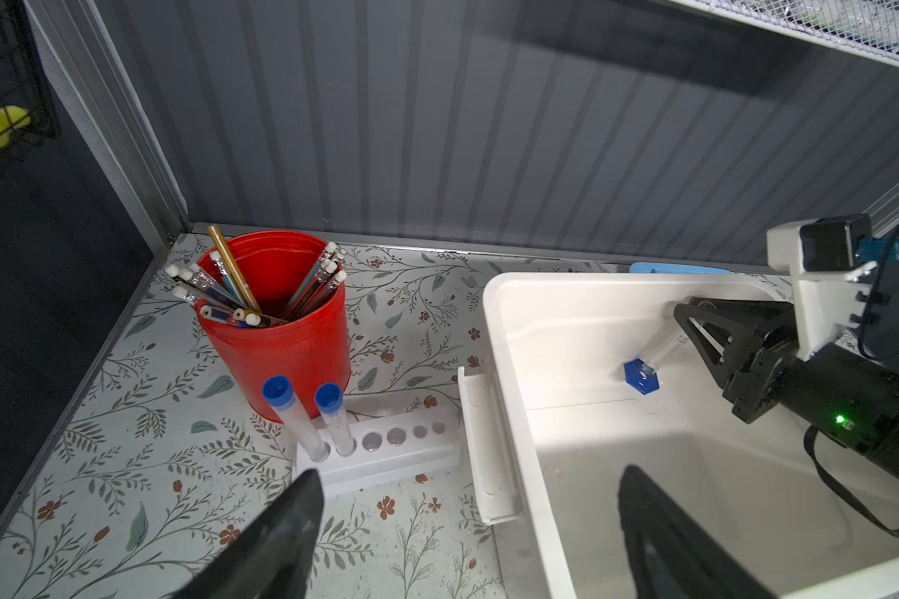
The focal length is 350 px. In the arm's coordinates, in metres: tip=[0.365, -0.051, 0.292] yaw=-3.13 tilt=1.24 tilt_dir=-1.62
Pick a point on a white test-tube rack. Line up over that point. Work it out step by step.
White test-tube rack: at (402, 457)
Spot straight below the gripper: (407, 597)
Error right in the picture ~ -0.017 m
Error up in the picture ~ 0.087 m
Picture right, in the arm's axes = (cos(yaw), sin(yaw)) = (cos(-3.13), sin(-3.13)) = (-1.000, -0.012)
Picture up, in the arm's axes = (-sin(yaw), cos(yaw)) = (0.012, -1.000)
Move = error right * picture right + error up * picture up = -0.017 * (-1.000, -0.012) + 0.087 * (0.012, -1.000) = (0.018, -0.087) m
Target = tip + move = (0.365, -0.051) + (0.018, -0.087) = (0.383, -0.138) m
Distance to move = sqrt(0.018**2 + (-0.087)**2) = 0.089 m
Lined up already (within 0.02 m)? 0.089 >= 0.02, so no
